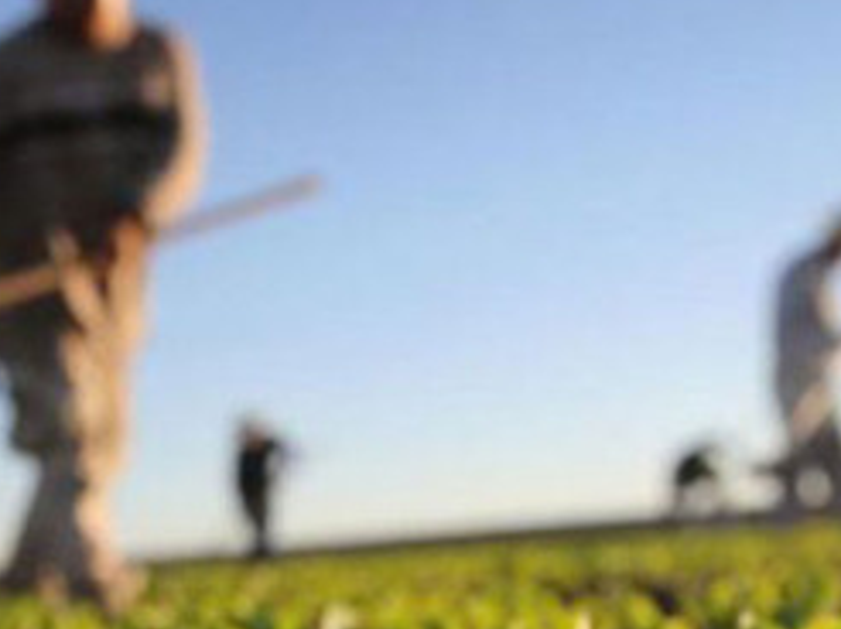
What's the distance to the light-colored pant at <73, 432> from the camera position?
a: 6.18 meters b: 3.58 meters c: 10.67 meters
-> b: 3.58 meters
